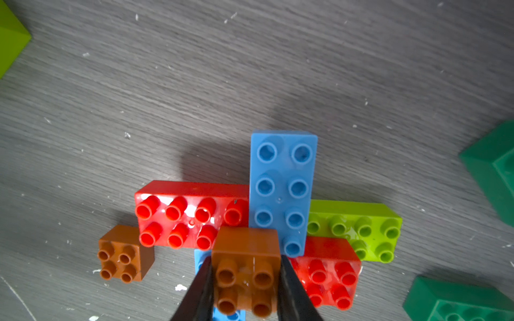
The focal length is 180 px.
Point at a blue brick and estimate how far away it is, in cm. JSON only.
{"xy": [282, 188], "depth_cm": 8.6}
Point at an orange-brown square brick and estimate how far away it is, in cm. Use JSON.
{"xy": [246, 244], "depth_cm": 8.1}
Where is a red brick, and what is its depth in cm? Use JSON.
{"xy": [188, 210], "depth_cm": 10.4}
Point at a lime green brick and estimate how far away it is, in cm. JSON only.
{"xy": [359, 224], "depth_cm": 10.3}
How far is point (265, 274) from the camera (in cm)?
8.1
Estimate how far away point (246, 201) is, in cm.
9.8
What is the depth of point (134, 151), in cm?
12.4
